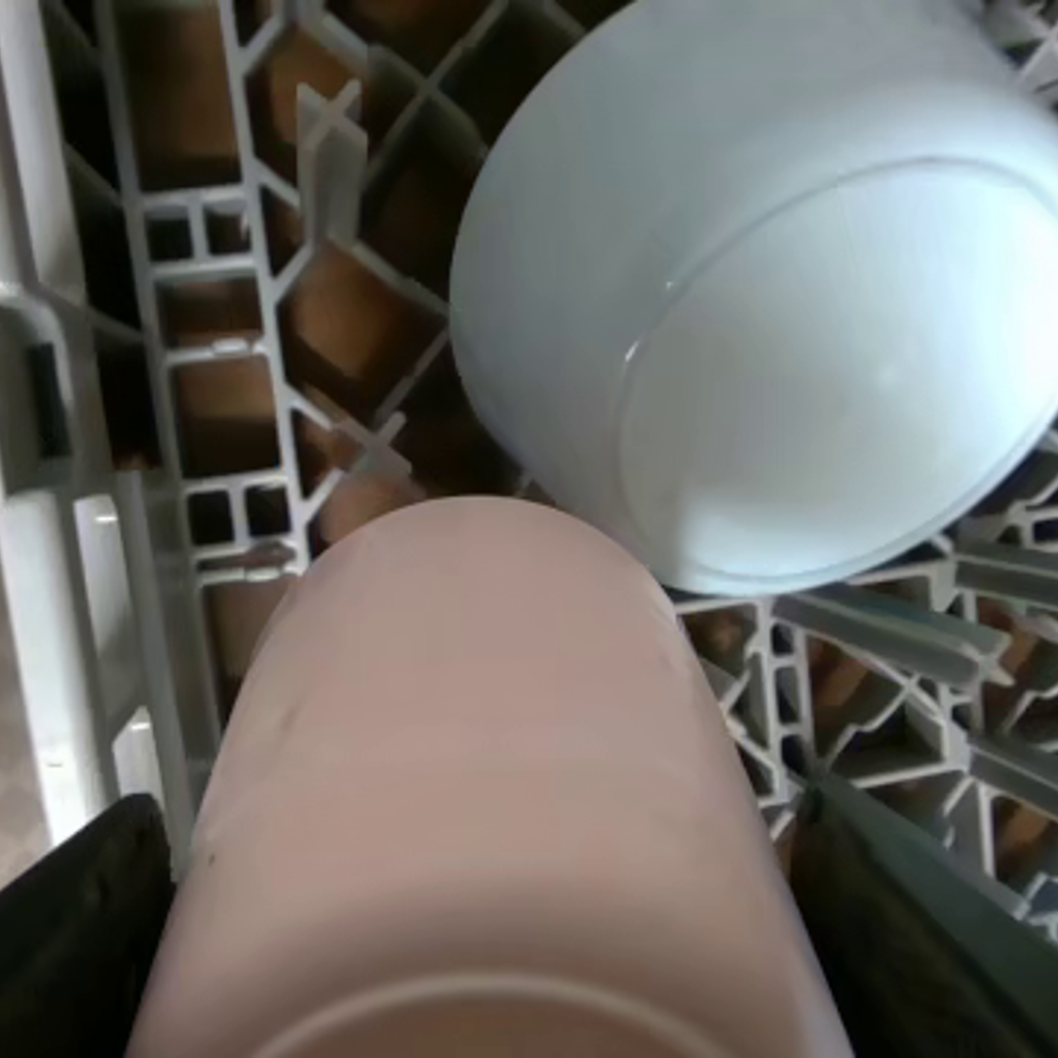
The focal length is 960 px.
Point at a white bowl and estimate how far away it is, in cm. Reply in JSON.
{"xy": [777, 295], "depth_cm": 14.5}
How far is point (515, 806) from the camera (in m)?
0.072
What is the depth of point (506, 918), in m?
0.065
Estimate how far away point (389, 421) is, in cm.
23.2
